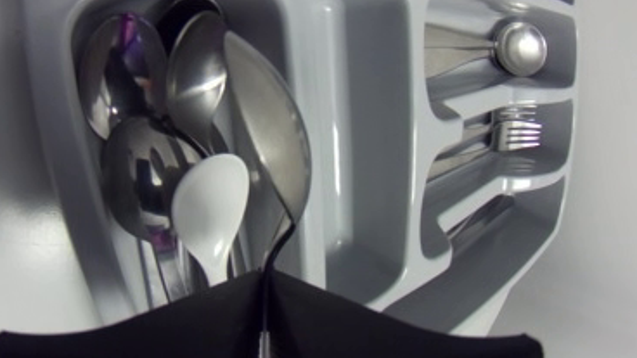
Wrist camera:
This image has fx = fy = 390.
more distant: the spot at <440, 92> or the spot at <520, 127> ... spot at <520, 127>
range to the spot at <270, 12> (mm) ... 102
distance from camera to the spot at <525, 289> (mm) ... 616
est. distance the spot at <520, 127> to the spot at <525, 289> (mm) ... 450
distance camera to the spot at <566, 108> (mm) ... 279
